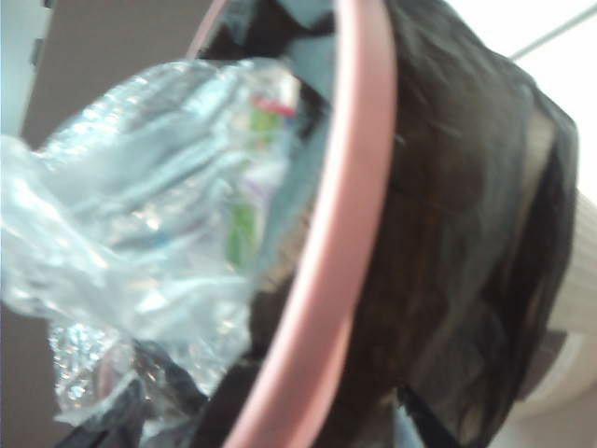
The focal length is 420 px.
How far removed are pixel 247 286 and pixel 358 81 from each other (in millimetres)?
61

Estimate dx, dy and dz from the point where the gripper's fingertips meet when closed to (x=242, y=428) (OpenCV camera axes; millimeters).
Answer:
(-6, 10, 4)

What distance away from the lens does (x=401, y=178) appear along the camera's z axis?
11.0 centimetres

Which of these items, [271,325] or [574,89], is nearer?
[271,325]

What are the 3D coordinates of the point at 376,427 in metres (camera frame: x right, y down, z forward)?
(0.019, 0.054, 0.113)

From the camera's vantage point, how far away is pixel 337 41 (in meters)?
0.126

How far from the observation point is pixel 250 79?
0.194m

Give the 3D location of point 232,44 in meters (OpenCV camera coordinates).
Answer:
(-0.042, -0.103, 0.242)

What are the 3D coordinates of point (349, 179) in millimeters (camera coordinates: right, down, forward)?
(10, -11, 98)

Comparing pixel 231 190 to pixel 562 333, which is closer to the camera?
pixel 231 190

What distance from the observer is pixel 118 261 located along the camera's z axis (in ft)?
0.419

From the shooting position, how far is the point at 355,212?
0.098 metres

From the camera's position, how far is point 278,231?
114mm

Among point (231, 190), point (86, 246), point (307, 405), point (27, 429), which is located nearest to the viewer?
point (307, 405)

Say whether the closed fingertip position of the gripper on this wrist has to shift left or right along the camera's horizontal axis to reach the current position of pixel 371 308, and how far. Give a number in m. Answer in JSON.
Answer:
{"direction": "right", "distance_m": 0.026}

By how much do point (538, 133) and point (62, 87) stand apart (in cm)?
53.1

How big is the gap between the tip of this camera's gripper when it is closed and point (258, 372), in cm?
1.4

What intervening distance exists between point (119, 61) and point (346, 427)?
556 millimetres

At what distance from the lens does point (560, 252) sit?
0.156m

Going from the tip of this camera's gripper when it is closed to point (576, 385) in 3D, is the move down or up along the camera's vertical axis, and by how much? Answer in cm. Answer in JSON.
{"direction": "down", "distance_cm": 6.4}

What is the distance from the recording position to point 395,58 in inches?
4.59

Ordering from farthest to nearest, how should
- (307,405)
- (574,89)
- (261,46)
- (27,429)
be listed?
1. (27,429)
2. (574,89)
3. (261,46)
4. (307,405)

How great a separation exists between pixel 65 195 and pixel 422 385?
133 millimetres

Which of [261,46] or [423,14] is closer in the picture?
[423,14]

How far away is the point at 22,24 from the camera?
399.1cm

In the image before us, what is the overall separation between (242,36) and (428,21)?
0.126 meters

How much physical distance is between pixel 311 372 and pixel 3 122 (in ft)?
16.461
